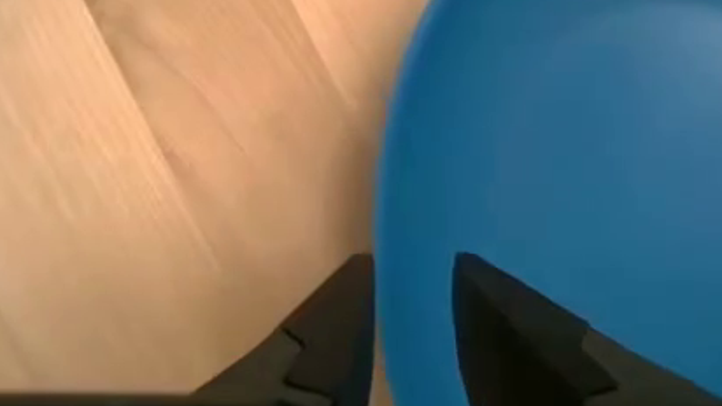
Tell me how far it is between the point at (125, 37) and the point at (652, 301).
(1) 107 millimetres (2) 259 millimetres (3) 166 millimetres (4) 403 millimetres
Answer:
3
Looking at this photo, would you say the point at (312, 13) is nearer to the camera than the point at (575, 385)?
(1) Yes (2) No
Answer:
2
What's the z-distance of the point at (456, 63) from the camera?
(1) 156 millimetres (2) 96 millimetres
Answer:
1
Say the depth of the point at (125, 37).
(1) 141 millimetres (2) 50 millimetres (3) 84 millimetres (4) 29 millimetres
Answer:
1
